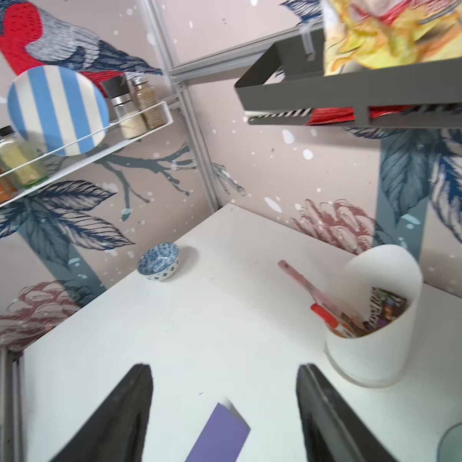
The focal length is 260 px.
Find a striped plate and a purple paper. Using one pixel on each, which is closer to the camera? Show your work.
Striped plate: at (57, 108), depth ~ 60.0 cm
Purple paper: at (222, 438), depth ~ 38.8 cm
Compare the depths: 38.8 < 60.0
Closer: purple paper
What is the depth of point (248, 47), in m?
0.483
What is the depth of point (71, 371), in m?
0.566
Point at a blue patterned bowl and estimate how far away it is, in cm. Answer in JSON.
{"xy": [165, 252], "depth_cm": 74.8}
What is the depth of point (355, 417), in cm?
7.1
